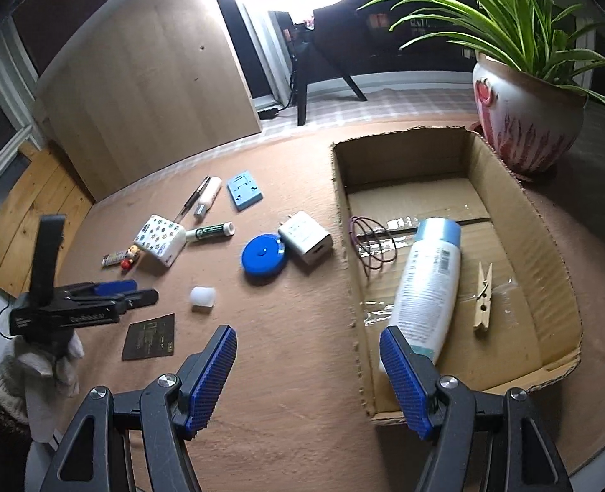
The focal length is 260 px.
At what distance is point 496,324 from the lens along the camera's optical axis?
16.4 cm

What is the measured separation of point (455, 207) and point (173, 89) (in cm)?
52.2

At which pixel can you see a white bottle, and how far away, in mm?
(425, 290), 174 mm

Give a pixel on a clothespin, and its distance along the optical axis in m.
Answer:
(484, 303), 0.166 m

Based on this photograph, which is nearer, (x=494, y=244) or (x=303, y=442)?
(x=303, y=442)

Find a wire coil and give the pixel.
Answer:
(371, 244)

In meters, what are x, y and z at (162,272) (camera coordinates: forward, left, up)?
(0.318, 0.193, -0.034)

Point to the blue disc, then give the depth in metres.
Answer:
(262, 260), 0.263 metres

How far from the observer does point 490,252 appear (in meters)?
0.204

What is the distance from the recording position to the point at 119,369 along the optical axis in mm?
247

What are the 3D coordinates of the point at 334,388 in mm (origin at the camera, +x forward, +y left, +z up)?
(184, -26, -114)

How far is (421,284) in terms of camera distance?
17.8cm

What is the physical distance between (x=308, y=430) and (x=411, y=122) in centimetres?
43.7

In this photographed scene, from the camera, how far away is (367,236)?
25.4 cm

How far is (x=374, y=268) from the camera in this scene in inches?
8.81

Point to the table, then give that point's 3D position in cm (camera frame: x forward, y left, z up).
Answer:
(289, 390), at (19.2, 1.1, -12.1)

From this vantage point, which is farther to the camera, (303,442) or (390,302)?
(390,302)

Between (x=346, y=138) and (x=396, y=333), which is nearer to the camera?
(x=396, y=333)

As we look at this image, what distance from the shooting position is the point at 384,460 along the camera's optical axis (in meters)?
0.138

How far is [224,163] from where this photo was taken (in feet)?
1.387

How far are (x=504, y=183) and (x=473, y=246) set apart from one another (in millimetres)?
73

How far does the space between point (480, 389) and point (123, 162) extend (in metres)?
0.759
